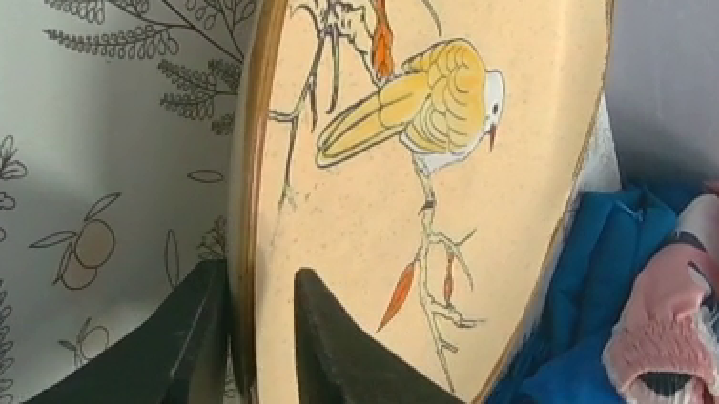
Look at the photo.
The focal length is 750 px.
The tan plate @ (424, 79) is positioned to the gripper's right.
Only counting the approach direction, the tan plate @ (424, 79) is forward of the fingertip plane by 2.4 in.
